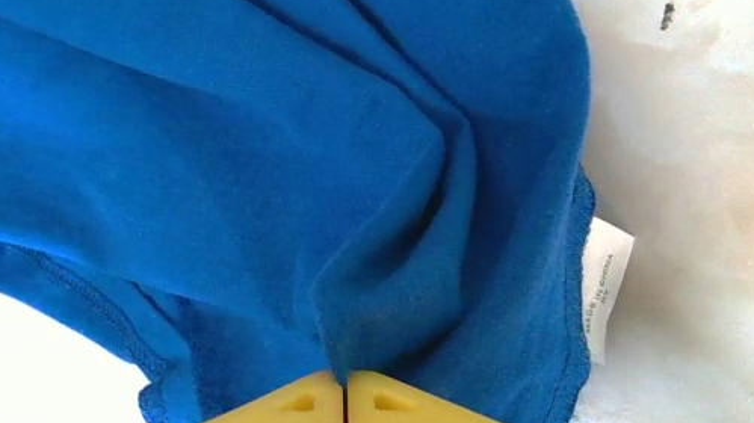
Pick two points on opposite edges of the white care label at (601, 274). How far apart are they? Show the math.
Physical size ≈ 2.7 cm
Endpoints: (586, 335), (613, 227)
Size in pixels = √((613 − 586)² + (335 − 227)²) = 111 px
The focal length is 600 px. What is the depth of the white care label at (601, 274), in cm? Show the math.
Depth = focal length × physical size / size in pixels = 600 × 2.7 / 111 = 14.6 cm
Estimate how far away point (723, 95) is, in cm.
13.1
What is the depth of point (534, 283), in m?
0.130
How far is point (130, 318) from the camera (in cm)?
19.9
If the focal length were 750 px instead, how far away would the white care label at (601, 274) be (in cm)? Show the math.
Depth = focal length × physical size / size in pixels = 750 × 2.7 / 111 = 18.2 cm
